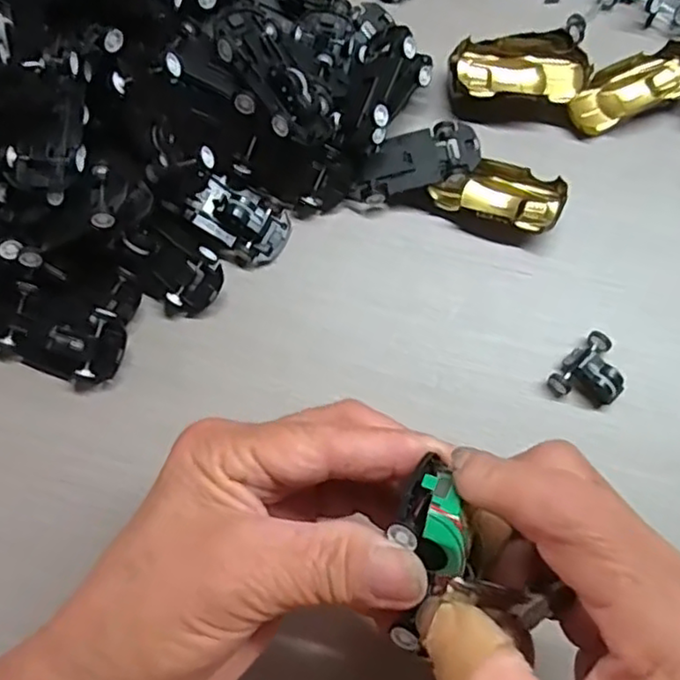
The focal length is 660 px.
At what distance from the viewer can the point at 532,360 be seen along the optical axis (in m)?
0.29

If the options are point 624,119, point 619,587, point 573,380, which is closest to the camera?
point 619,587

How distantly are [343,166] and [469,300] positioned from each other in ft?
0.28

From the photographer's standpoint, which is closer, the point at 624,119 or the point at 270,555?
the point at 270,555

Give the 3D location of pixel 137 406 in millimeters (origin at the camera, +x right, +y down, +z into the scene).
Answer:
(-88, 29, 292)

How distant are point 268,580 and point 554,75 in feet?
0.89

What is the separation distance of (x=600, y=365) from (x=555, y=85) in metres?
0.14

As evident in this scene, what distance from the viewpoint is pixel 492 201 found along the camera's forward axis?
312 mm

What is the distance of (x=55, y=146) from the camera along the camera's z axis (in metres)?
0.26

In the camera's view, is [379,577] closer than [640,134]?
Yes

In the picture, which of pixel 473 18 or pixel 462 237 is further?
pixel 473 18

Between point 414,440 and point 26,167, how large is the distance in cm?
19.0

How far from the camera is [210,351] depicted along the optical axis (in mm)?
299

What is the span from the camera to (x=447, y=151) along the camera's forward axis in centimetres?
30.3

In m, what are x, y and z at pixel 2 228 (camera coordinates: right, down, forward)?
(-0.140, -0.047, 0.277)

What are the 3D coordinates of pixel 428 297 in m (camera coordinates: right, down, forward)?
(0.041, -0.020, 0.303)

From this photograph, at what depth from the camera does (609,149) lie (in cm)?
32.1

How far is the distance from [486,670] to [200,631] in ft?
0.25

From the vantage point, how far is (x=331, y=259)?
1.015ft

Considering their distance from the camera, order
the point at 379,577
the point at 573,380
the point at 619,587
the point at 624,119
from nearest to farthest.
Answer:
the point at 619,587, the point at 379,577, the point at 573,380, the point at 624,119

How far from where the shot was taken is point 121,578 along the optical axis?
0.19 m

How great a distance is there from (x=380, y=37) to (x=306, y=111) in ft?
0.22

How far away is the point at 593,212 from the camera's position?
310 millimetres
